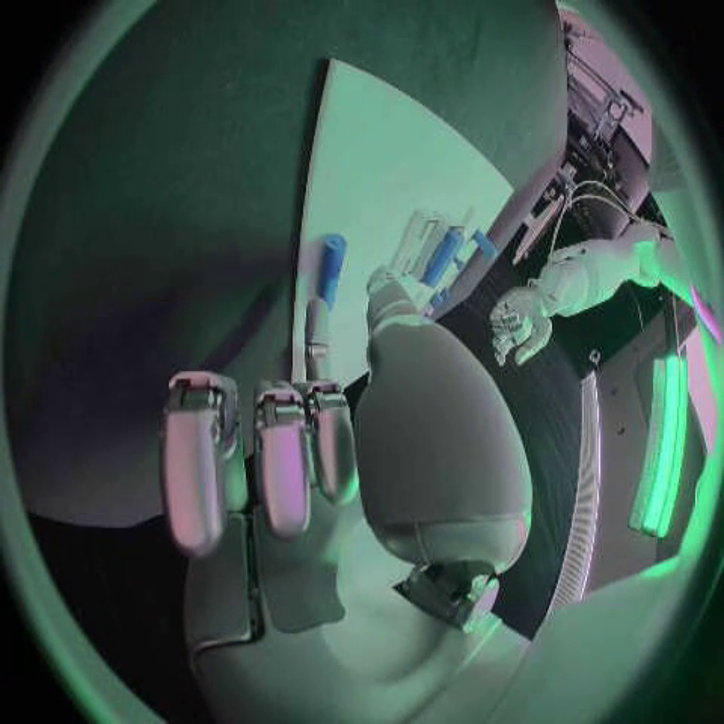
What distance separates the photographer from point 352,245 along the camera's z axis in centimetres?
14.5

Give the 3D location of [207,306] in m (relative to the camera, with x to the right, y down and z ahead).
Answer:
(-0.091, -0.027, 0.103)

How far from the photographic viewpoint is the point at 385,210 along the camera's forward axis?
0.457ft

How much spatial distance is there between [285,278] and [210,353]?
7.2 cm

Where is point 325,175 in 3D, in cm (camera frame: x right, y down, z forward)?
(-1.8, -8.1, 9.2)

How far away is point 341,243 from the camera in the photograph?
12.1cm

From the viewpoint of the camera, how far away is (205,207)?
0.07 m

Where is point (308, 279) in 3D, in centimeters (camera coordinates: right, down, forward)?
(-3.6, -4.7, 14.1)

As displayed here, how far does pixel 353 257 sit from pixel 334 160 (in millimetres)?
71

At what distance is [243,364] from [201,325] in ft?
0.19

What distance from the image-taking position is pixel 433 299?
365 mm

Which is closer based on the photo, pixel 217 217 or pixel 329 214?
pixel 217 217

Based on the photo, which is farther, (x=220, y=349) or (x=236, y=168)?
(x=220, y=349)

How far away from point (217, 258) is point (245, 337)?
0.06 meters

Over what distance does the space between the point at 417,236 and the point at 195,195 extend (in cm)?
17.3

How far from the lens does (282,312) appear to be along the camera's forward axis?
155 millimetres

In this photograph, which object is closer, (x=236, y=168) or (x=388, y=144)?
(x=236, y=168)

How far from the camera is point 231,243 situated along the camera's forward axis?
8.9 cm

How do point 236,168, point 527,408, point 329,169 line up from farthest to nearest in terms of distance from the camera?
point 527,408 > point 329,169 > point 236,168

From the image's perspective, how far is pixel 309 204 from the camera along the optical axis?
0.326 ft

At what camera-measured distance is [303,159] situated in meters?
0.08

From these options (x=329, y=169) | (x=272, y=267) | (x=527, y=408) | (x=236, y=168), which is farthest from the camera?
(x=527, y=408)

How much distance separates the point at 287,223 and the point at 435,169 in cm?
12.7
